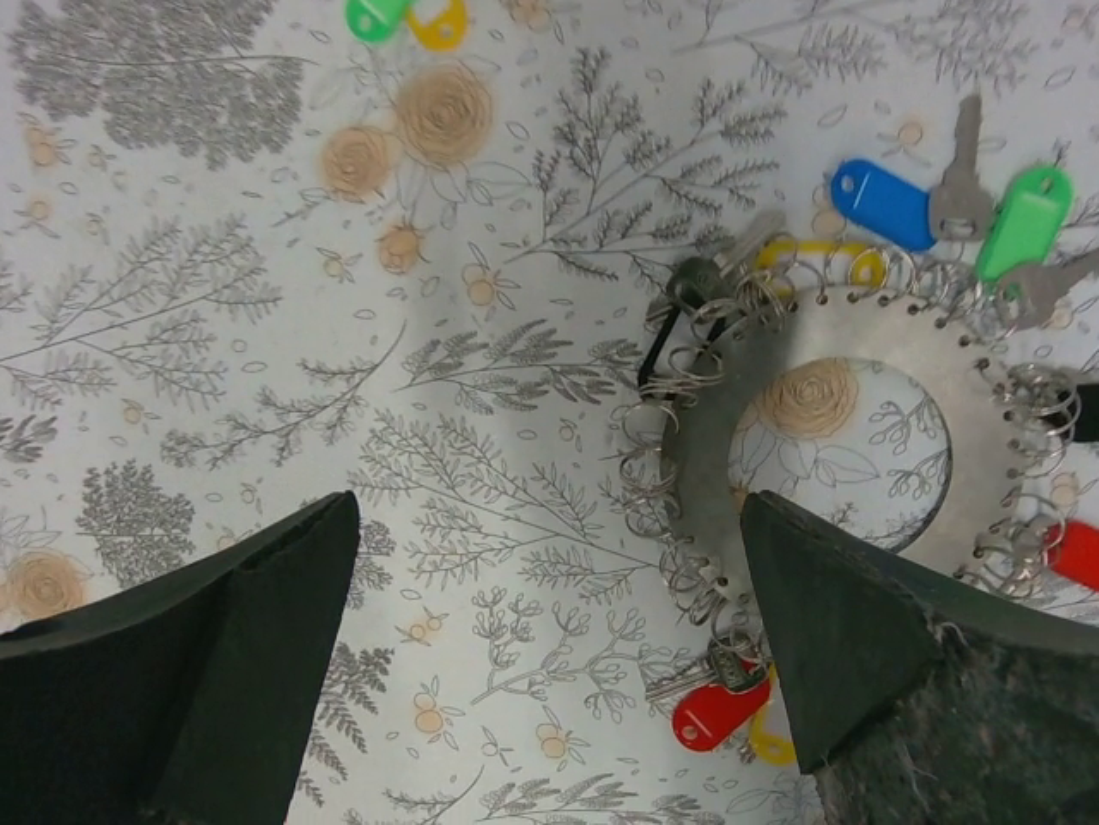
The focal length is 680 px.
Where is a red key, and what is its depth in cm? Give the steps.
Position in the image: (711, 712)
Edges: (702, 686), (737, 726)
Apparent size = √((737 − 702)² + (726 − 686)²) = 53 px
True size ≈ 2.3 cm
Depth = focal length × true size ÷ apparent size = 680 × 2.3 ÷ 53 = 29.5 cm
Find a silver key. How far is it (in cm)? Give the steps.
Position in the image: (959, 210)
Edges: (962, 102), (962, 239)
Apparent size = 239 − 102 = 137 px
True size ≈ 5.0 cm
Depth = focal length × true size ÷ apparent size = 680 × 5.0 ÷ 137 = 24.8 cm
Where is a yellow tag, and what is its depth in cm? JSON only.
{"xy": [443, 33], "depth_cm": 26.3}
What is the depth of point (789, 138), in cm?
25.5
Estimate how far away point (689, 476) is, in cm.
27.3
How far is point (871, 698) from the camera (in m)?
0.091
